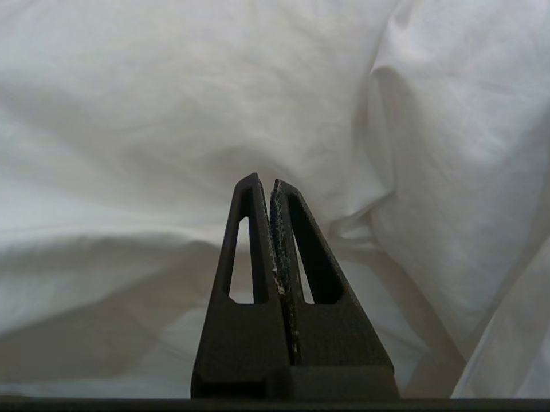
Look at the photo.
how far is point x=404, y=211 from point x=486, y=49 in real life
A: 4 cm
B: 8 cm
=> B
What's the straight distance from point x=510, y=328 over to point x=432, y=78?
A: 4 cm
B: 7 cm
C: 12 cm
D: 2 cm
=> C
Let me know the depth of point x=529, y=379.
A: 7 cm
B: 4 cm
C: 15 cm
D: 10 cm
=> C
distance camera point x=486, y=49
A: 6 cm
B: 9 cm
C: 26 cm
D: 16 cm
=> D
